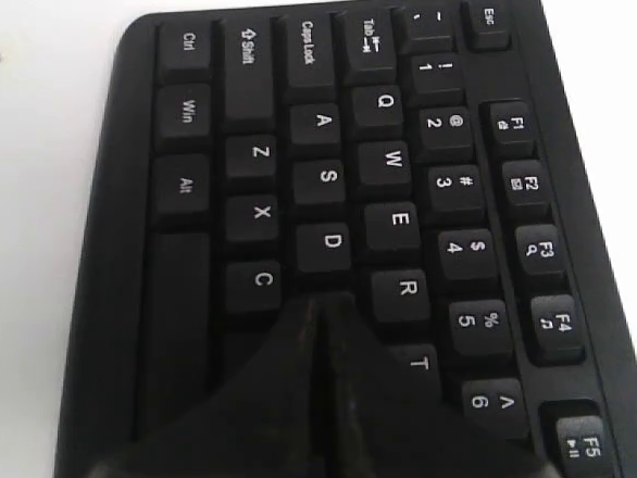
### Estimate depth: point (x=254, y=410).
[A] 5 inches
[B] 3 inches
B

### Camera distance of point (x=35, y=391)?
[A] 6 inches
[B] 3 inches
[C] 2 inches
A

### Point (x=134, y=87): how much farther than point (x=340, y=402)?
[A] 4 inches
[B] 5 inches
A

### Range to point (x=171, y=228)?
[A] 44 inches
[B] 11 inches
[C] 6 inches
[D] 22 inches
C

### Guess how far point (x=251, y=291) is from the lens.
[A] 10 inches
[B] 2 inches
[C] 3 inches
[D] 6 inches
D

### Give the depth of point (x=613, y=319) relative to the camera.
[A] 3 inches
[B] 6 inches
B

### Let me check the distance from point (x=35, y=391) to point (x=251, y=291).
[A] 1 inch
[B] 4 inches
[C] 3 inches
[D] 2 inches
C

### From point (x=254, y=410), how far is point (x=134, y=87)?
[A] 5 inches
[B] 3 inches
A

